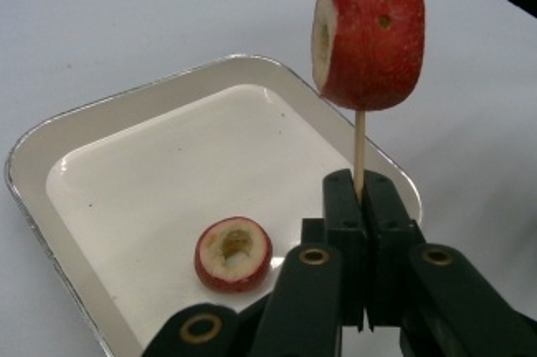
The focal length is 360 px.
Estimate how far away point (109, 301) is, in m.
0.14
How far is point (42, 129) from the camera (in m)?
0.16
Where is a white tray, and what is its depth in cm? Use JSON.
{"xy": [215, 144], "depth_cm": 19.7}
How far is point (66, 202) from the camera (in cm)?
16.1
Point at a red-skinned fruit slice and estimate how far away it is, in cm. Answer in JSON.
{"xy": [233, 247], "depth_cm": 15.3}
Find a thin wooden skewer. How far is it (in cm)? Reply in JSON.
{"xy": [357, 189], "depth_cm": 9.6}
